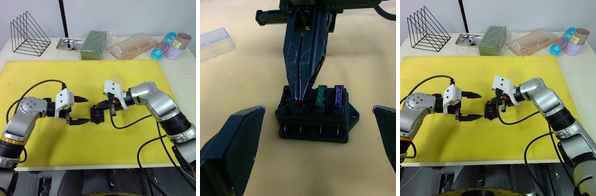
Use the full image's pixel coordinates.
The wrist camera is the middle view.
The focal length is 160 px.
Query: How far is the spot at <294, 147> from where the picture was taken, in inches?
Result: 5.6 inches
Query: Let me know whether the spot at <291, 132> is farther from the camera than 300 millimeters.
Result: no
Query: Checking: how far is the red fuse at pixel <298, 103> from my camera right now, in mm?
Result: 131 millimeters
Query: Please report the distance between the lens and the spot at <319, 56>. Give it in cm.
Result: 11.8 centimeters
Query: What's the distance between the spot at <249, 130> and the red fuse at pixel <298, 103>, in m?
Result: 0.059 meters
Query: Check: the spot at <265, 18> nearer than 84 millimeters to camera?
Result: no
